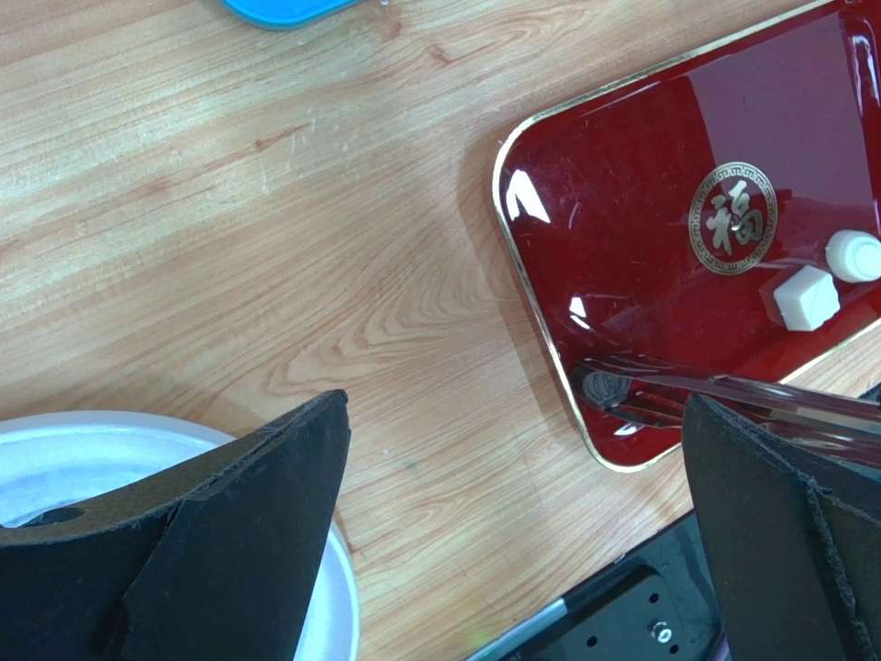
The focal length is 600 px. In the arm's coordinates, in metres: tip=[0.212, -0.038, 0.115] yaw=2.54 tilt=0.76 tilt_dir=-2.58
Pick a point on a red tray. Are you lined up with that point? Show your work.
Red tray: at (639, 194)
Spot straight below the gripper: (423, 334)
Error right in the picture ≈ 0.100 m
Error up in the picture ≈ 0.060 m
Picture right, in the arm's axes = (cos(yaw), sin(yaw)) = (cos(2.54), sin(2.54)) = (-0.824, 0.566)
Picture up, in the arm's axes = (-sin(yaw), cos(yaw)) = (-0.566, -0.824)
Move = error right × picture right + error up × picture up = 0.100 × (-0.824, 0.566) + 0.060 × (-0.566, -0.824) = (-0.116, 0.007) m
Target = tip + move = (0.212, -0.038) + (-0.116, 0.007) = (0.096, -0.031) m
Distance to move = √((-0.116)² + 0.007²) = 0.116 m
Lined up (within 0.02 m)? 0.116 ≥ 0.02, so no
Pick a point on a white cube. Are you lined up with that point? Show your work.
White cube: at (806, 297)
Spot straight below the gripper: (423, 334)
Error right in the picture ≈ 0.193 m
Error up in the picture ≈ 0.012 m
Picture right, in the arm's axes = (cos(yaw), sin(yaw)) = (cos(2.54), sin(2.54)) = (-0.824, 0.566)
Picture up, in the arm's axes = (-sin(yaw), cos(yaw)) = (-0.566, -0.824)
Move = error right × picture right + error up × picture up = 0.193 × (-0.824, 0.566) + 0.012 × (-0.566, -0.824) = (-0.166, 0.099) m
Target = tip + move = (0.212, -0.038) + (-0.166, 0.099) = (0.046, 0.061) m
Distance to move = √((-0.166)² + 0.099²) = 0.193 m
Lined up (within 0.02 m)? 0.193 ≥ 0.02, so no
